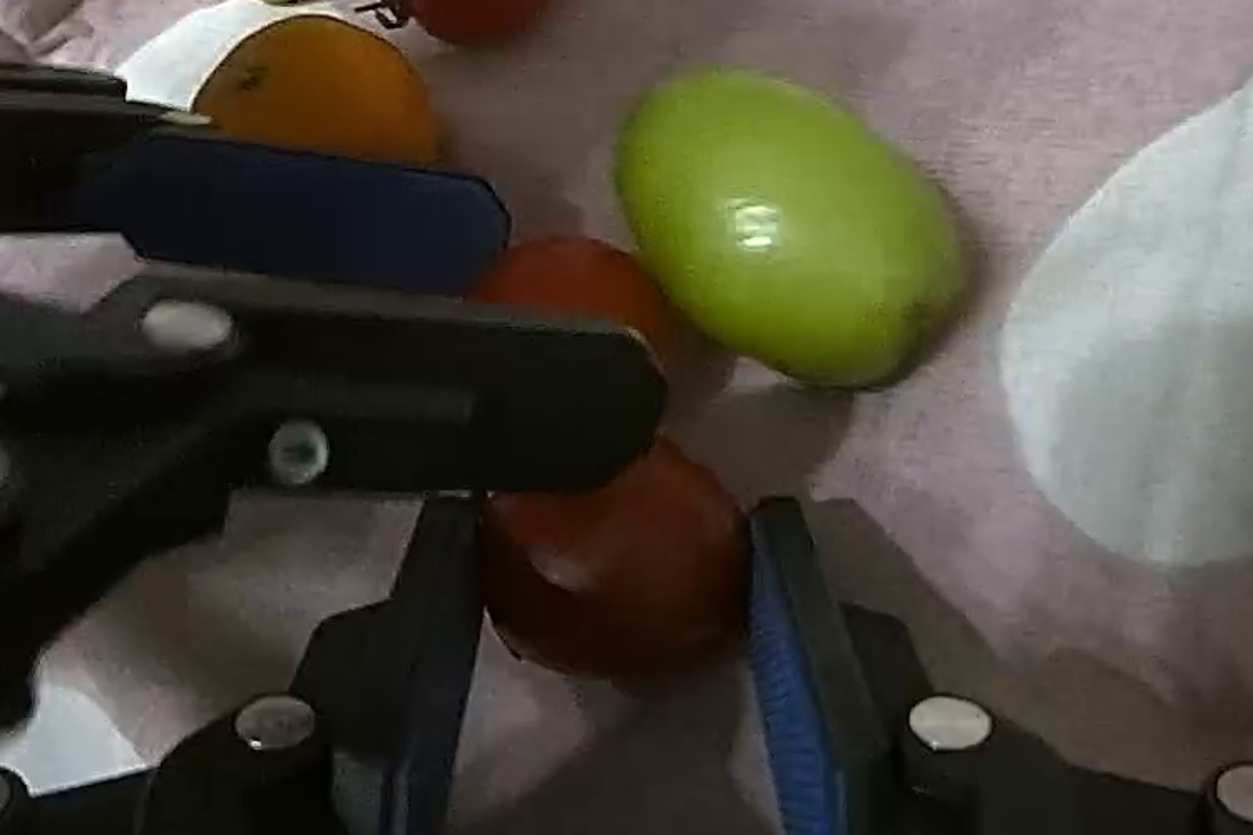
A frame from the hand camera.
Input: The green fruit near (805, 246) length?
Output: 5.1cm
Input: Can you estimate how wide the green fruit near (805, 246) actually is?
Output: 3.5cm
